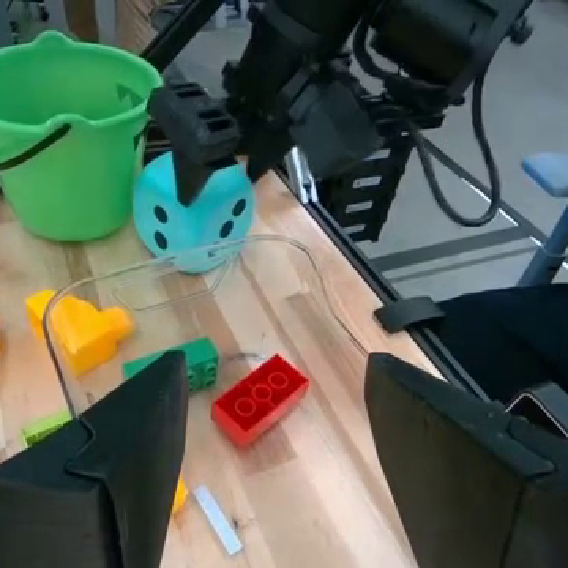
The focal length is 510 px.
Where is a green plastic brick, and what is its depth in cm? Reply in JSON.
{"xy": [199, 349], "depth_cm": 35.4}
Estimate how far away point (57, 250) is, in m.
0.47
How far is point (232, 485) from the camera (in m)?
0.33
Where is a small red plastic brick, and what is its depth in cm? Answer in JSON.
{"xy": [256, 403], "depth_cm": 33.8}
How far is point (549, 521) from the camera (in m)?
0.05
